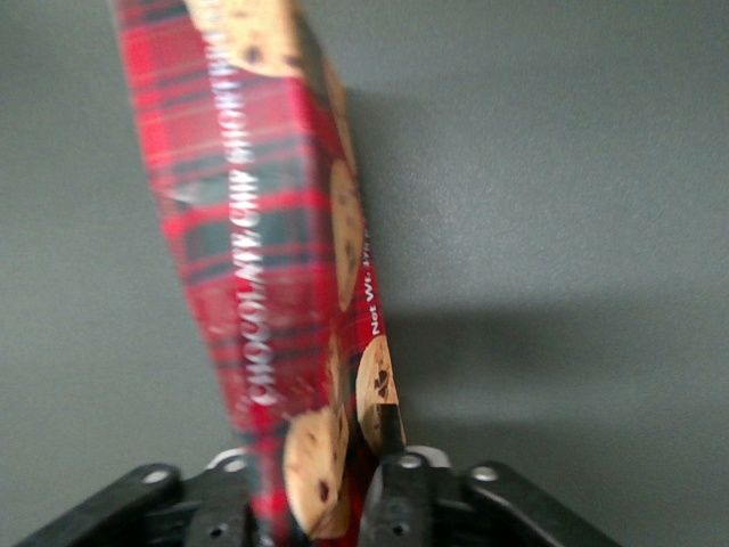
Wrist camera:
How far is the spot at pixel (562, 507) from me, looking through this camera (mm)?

95 mm

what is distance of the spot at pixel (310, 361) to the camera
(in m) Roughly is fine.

0.09 m

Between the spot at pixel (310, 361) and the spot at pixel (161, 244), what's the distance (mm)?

151 mm

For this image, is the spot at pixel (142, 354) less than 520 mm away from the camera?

Yep

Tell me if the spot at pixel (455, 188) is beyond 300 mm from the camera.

Nope

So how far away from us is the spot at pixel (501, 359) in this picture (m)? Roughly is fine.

0.18 m

